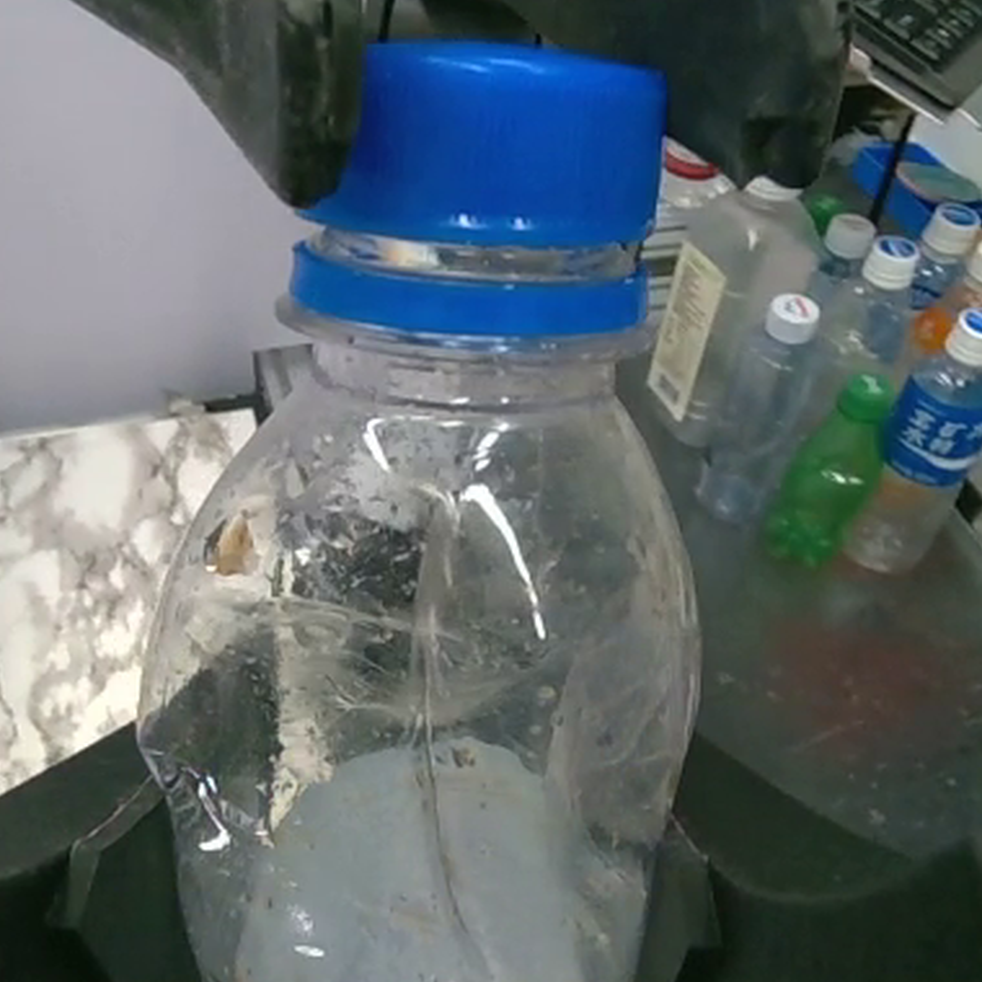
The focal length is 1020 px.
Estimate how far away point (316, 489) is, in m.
0.08
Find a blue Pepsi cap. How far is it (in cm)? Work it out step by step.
Pixel: (525, 146)
Endpoints: (479, 242), (494, 44)
Apparent span = √((494 - 479)² + (242 - 44)²) = 199 px
Actual span ≈ 1.4 cm
Distance from the camera = focal length · actual span / apparent span = 1020 · 1.4 / 199 = 7.2 cm
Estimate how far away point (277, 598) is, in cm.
8.3
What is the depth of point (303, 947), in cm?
8.3
